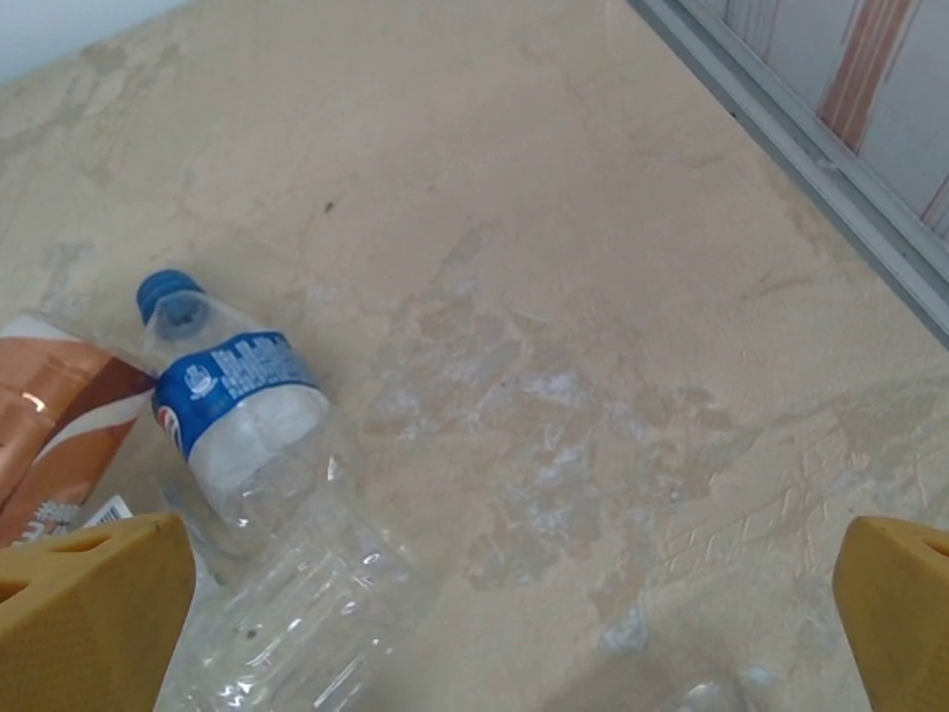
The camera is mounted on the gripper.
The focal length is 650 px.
What lateral direction in this image must the blue label travel to become aligned with the gripper?

right

Say the gripper slides left. Does it end up farther from the blue cap at (167, 282)?

no

Is a 10 cm forward movement of the gripper going to undershoot the blue label with the fingertips?

yes

